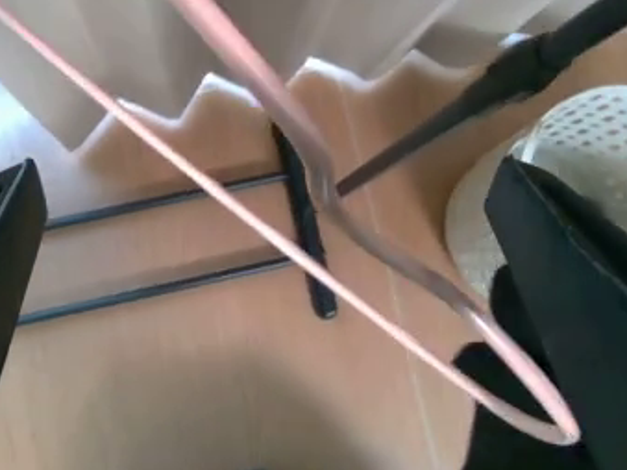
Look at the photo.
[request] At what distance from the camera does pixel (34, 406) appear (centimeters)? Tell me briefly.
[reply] Roughly 103.0 cm.
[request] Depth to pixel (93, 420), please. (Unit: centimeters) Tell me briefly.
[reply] It's roughly 104.9 cm from the lens.
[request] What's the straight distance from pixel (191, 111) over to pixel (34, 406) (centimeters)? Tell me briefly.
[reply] That's roughly 61.9 cm.
